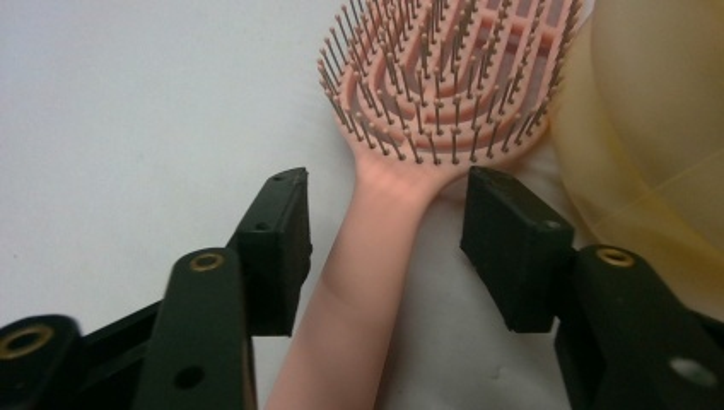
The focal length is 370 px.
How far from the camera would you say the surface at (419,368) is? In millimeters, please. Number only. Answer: 108
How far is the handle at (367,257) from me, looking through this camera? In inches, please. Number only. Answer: 3.5
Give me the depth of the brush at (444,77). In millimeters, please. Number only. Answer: 101
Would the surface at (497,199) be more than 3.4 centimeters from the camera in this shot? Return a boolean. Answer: true
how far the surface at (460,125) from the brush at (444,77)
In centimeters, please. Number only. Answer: 1.4
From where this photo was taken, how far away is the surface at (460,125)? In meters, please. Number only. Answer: 0.098
